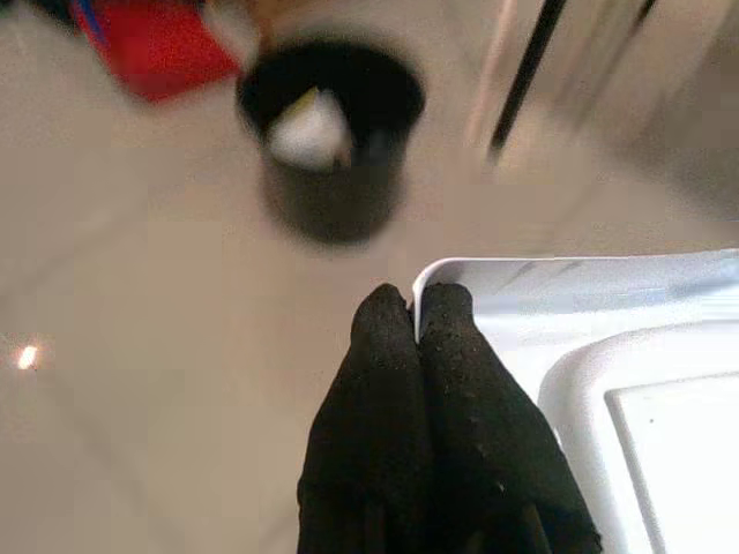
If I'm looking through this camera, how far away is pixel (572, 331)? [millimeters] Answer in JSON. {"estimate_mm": 124}
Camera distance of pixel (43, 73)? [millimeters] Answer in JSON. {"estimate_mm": 947}
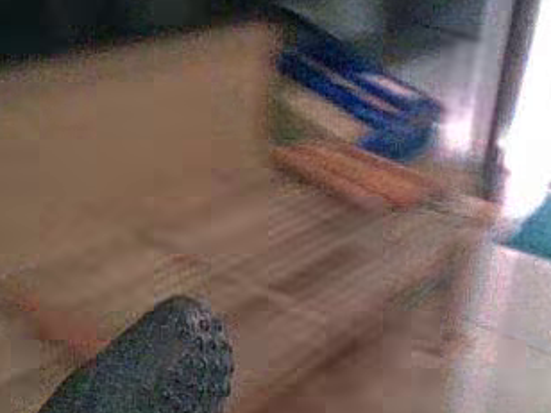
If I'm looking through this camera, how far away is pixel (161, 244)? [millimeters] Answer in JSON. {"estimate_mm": 677}
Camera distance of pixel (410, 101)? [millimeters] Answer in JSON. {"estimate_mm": 1034}
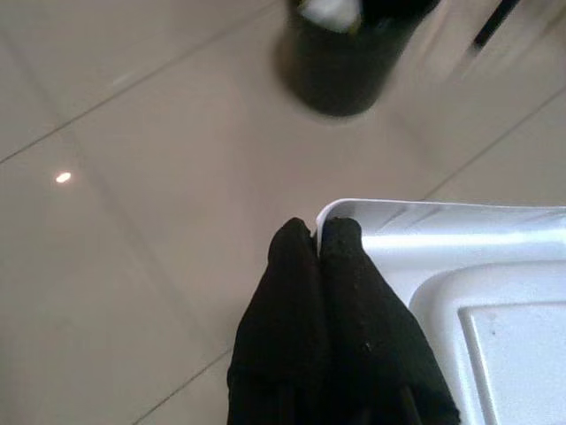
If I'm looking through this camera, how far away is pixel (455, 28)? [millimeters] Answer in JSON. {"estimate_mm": 843}
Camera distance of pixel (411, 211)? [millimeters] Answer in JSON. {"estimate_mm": 111}
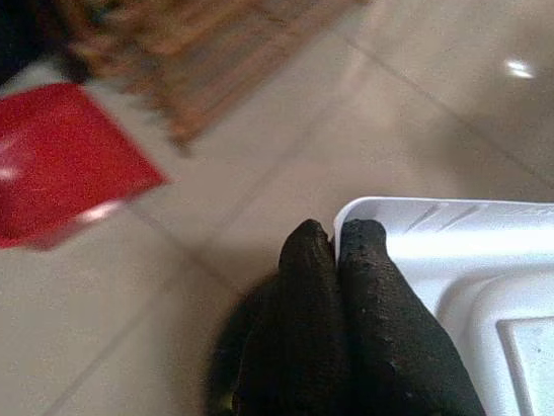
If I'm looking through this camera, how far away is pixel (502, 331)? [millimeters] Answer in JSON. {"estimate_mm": 100}
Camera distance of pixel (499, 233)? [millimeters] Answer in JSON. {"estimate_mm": 124}
